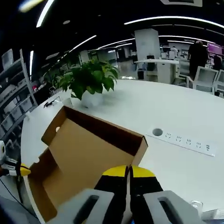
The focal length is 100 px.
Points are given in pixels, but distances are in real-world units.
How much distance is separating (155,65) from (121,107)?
445.5 centimetres

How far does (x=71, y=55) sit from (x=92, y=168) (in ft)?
22.139

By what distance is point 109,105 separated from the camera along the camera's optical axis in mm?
610

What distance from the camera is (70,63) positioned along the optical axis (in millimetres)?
5346

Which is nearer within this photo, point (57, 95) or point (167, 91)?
point (167, 91)

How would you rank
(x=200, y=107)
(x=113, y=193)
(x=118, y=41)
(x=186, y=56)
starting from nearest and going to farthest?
1. (x=113, y=193)
2. (x=200, y=107)
3. (x=186, y=56)
4. (x=118, y=41)

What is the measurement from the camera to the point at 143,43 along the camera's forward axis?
4209 mm

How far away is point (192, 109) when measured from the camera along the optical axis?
397 mm

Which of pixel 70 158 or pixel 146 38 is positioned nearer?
pixel 70 158

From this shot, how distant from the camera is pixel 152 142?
31.5 centimetres

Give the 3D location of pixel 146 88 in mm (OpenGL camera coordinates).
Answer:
(261, 184, -723)

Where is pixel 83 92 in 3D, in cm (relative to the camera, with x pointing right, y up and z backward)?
(-14.9, 10.2, -48.8)

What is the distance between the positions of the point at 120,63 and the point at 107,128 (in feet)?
19.252

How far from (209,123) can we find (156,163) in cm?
33.3

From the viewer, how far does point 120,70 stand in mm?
5032

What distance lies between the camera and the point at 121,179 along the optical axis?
72 mm

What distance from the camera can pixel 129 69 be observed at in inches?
180.07
